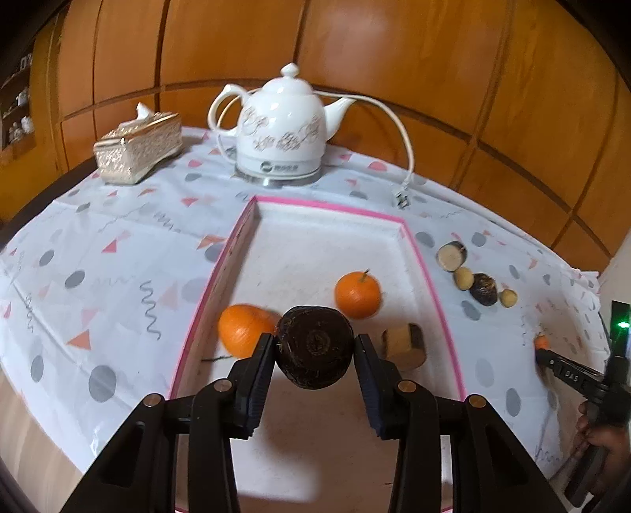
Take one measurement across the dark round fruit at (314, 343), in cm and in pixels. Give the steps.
Actual size ≈ 4.1 cm
Edges: (309, 389), (319, 306)
Apparent size = √((319 − 309)² + (389 − 306)²) = 84 px
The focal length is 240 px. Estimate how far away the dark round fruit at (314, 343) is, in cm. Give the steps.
Distance from the camera = focal length × actual size / apparent size = 240 × 4.1 / 84 = 11.7 cm
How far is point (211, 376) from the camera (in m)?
0.147
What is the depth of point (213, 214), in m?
0.281
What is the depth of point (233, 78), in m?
0.381
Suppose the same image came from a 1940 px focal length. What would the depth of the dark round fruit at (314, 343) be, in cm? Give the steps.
Distance from the camera = focal length × actual size / apparent size = 1940 × 4.1 / 84 = 94.7 cm
